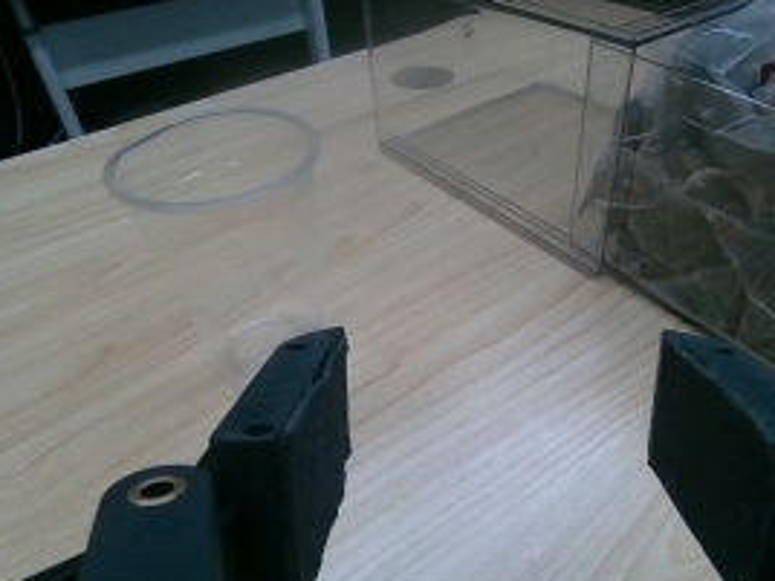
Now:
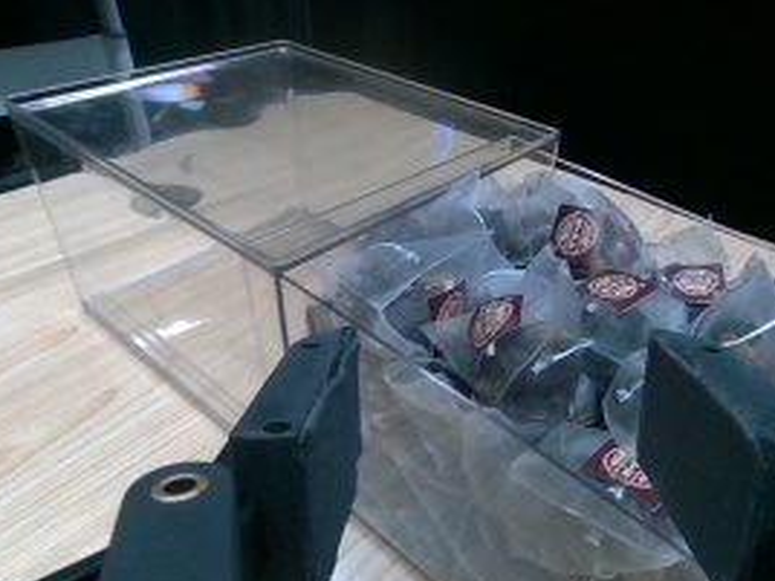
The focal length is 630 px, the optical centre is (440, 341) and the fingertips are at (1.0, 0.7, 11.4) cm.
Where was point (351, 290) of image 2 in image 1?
[692, 62]
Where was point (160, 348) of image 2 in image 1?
[453, 174]
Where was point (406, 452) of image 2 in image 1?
[718, 208]
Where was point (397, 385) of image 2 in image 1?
[731, 134]
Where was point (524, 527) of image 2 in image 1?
out of view
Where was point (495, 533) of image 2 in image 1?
out of view
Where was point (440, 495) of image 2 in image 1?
[747, 243]
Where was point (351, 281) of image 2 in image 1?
[689, 58]
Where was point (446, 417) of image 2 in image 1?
out of view
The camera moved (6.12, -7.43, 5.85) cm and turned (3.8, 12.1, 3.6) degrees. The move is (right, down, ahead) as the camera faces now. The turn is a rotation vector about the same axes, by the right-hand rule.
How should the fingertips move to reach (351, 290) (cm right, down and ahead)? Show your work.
In image 1: (692, 62)
Lens distortion: small
Without the rotation = (692, 62) rotated by (-3.8, -12.1, -3.6) degrees = (528, 114)
Shift in x = 528 − 351 = 177 px
Pixels from centre = 528 − 440 = 88 px
Depth = (focal length × move right − pixels from centre × move ahead) ÷ shift = (630 × 6.12 − 88 × 5.85) ÷ 177 = (3855.6 − 514.8) ÷ 177 = 3340.8 ÷ 177 = 18.9 cm
Right of the camera = (x − centre x) × depth ÷ focal length = (351 − 440) × 18.9 ÷ 630 = -2.7 cm
Down from the camera = (y − centre y) × depth ÷ focal length = (290 − 341) × 18.9 ÷ 630 = -1.5 cm
Offset = (right, down, depth) − fingertips = (-2.7, -1.5, 18.9) − (1.0, 0.7, 11.4) = (-3.7, -2.2, 7.5) cm
Is that point where the fingertips would close? no
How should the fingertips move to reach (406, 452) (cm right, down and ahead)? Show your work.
In image 1: (718, 208)
Lens distortion: small
Without the rotation = (718, 208) rotated by (-3.8, -12.1, -3.6) degrees = (562, 246)
Shift in y = 246 − 452 = -206 px
Pixels from centre = 246 − 341 = -95 px
Depth = (focal length × move down − pixels from centre × move ahead) ÷ shift = (630 × (-7.43) − (-95) × 5.85) ÷ (-206) = (-4680.9 − (-555.75)) ÷ (-206) = -4125.15 ÷ (-206) = 20.0 cm
Right of the camera = (x − centre x) × depth ÷ focal length = (406 − 440) × 20.0 ÷ 630 = -1.1 cm
Down from the camera = (y − centre y) × depth ÷ focal length = (452 − 341) × 20.0 ÷ 630 = 3.5 cm
Offset = (right, down, depth) − fingertips = (-1.1, 3.5, 20.0) − (1.0, 0.7, 11.4) = (-2.1, 2.8, 8.6) cm
Is that point where the fingertips would close? no
